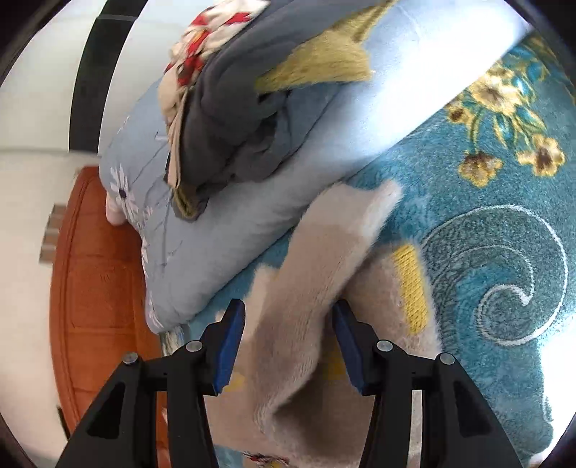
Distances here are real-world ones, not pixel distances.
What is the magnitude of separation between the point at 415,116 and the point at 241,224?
0.621 ft

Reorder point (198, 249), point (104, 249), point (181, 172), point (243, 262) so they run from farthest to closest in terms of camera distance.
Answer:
point (104, 249)
point (198, 249)
point (243, 262)
point (181, 172)

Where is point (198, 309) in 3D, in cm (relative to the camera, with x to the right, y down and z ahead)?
(-16.9, 11.7, 38.5)

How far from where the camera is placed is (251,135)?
0.153m

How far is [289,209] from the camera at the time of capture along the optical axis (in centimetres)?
19.1

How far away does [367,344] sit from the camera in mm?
79

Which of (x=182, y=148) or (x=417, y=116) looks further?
(x=182, y=148)

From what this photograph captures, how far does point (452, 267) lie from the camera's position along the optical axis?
0.355 feet

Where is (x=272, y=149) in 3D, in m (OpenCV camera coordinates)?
(-0.012, -0.076, 0.159)

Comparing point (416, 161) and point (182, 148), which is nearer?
point (416, 161)

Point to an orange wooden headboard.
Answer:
(93,288)

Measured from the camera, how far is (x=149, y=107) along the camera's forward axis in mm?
617

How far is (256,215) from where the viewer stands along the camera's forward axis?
8.20 inches

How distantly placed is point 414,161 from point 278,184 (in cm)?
11.2

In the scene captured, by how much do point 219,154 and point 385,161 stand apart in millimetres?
138

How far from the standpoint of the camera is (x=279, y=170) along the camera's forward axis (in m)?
0.177

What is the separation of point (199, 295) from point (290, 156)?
10.71 inches

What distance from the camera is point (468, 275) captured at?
9.9 centimetres
